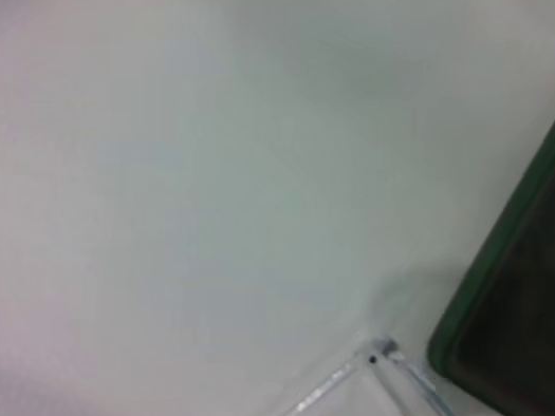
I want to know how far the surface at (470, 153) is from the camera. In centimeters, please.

23.6

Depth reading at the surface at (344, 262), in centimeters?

22.9

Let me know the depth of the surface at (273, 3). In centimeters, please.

22.8

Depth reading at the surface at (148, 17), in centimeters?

22.2

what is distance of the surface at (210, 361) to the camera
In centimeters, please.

22.3

